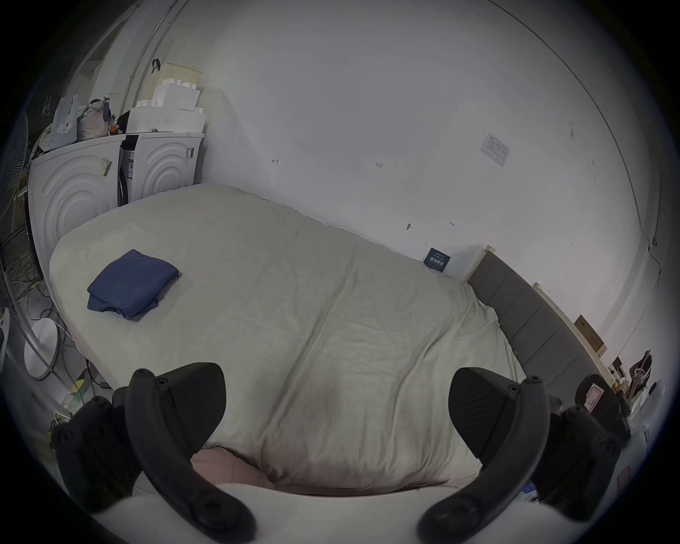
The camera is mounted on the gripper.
Query: Estimate the camera's range to the spot at pixel (417, 408). I need it in centimetres. Round it.
Result: About 37 centimetres
Query: Estimate the camera's range to the spot at pixel (503, 312). I need it in centimetres. Round it.
Result: About 82 centimetres
Query: Estimate the camera's range to the spot at pixel (334, 448). I need it in centimetres. Round it.
Result: About 26 centimetres
Query: Estimate the camera's range to the spot at pixel (267, 106). I need it in centimetres. Round it.
Result: About 96 centimetres
Query: Estimate the camera's range to the spot at pixel (242, 173). I need it in centimetres. Round it.
Result: About 119 centimetres
Query: Estimate the camera's range to the spot at pixel (357, 177). I need it in centimetres. Round it.
Result: About 115 centimetres
Query: What distance separates the spot at pixel (417, 408) from the spot at pixel (267, 106)? I need it in centimetres. Round it.
Result: About 165 centimetres
Query: For this image, determine the depth of the spot at pixel (304, 247). I need it in centimetres. Round it.
Result: About 81 centimetres
